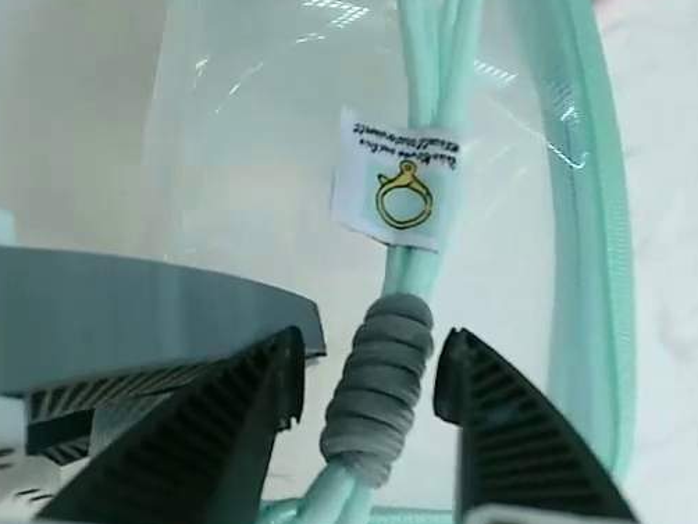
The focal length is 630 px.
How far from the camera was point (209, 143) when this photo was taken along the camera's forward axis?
0.23 meters

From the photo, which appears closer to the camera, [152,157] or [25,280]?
[25,280]

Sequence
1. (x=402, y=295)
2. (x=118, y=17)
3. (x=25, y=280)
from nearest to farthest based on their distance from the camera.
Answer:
(x=25, y=280), (x=402, y=295), (x=118, y=17)

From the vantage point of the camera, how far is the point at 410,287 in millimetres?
147

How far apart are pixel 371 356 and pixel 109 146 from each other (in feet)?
0.46

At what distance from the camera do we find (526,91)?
0.23 meters

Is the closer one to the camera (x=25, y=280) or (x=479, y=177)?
(x=25, y=280)

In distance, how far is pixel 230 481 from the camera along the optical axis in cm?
9.8

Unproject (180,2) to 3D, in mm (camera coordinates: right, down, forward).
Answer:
(-58, -89, 213)

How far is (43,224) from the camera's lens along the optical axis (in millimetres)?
228

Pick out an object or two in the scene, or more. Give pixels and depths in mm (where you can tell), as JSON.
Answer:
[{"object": "grey wrapped band", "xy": [380, 380]}, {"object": "mint cord", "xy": [437, 46]}, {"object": "small white tag", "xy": [402, 185], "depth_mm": 148}]

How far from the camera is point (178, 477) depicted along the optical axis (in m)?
0.09

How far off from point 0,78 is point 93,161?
0.04 meters

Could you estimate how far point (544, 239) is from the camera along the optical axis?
0.820 ft

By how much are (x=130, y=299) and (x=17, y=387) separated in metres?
0.02

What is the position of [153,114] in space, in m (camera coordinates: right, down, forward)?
(-0.070, -0.053, 0.222)

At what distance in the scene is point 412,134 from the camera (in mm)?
151

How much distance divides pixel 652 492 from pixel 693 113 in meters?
0.16
